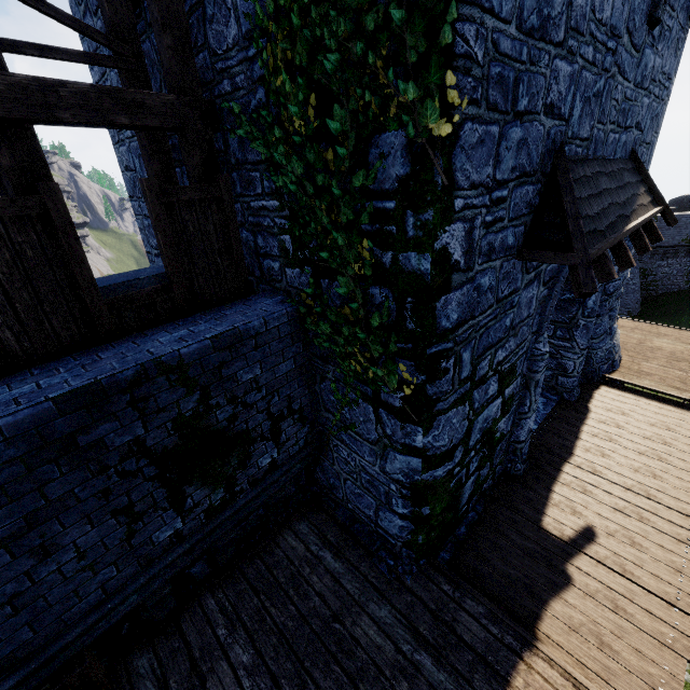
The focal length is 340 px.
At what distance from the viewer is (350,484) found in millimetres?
5836

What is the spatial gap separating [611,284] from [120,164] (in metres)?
13.1

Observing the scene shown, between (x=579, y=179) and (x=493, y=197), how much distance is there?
2229 mm

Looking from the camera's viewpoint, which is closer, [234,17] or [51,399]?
[51,399]

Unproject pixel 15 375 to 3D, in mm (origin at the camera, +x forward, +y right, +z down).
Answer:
(3451, -3295, 307)

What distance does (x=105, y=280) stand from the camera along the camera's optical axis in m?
6.82

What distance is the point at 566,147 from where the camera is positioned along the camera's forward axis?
460cm

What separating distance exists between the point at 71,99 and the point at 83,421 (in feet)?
11.0

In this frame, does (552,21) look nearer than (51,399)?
No

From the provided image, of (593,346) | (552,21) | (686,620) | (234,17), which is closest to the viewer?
(552,21)

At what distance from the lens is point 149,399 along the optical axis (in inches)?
143

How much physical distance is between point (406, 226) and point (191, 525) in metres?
4.46

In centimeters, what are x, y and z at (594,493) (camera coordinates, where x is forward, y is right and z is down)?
(651, 471, 280)

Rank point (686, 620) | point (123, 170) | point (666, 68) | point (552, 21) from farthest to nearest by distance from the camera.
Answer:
point (123, 170) > point (666, 68) > point (686, 620) > point (552, 21)

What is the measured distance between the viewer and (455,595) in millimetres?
4992

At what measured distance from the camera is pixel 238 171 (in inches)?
198

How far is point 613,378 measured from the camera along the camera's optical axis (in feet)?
31.3

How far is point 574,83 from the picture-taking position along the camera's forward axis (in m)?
4.21

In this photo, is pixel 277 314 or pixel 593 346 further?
pixel 593 346

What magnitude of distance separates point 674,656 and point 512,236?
5622 mm

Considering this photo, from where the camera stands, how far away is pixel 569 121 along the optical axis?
4.44 m

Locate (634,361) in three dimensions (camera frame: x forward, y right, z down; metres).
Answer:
(10.31, 8.65, 0.50)

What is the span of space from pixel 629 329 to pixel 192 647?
49.4 feet
